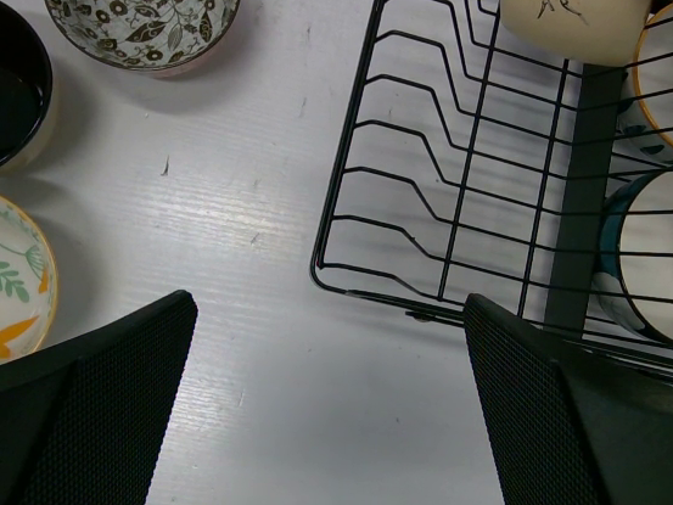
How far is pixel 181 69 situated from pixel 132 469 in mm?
262

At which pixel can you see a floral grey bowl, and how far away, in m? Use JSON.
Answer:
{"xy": [141, 5], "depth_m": 0.332}

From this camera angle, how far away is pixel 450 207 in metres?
0.355

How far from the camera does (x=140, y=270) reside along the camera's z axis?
330mm

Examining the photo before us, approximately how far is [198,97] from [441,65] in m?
0.183

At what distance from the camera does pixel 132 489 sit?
109 millimetres

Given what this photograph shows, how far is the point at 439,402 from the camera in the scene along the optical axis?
13.55 inches

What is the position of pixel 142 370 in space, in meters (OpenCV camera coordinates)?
(-0.046, 0.028, 0.114)

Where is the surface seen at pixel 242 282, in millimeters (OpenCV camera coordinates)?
(-66, 21, 336)

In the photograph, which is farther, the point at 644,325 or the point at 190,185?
the point at 190,185

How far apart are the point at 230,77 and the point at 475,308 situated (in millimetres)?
278

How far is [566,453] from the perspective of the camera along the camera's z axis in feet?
0.261

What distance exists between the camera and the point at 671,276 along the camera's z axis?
0.918ft

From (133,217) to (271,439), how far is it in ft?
0.596

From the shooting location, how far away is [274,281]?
1.111ft

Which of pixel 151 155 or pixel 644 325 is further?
pixel 151 155

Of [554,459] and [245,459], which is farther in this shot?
[245,459]

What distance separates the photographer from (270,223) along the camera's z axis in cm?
34.1
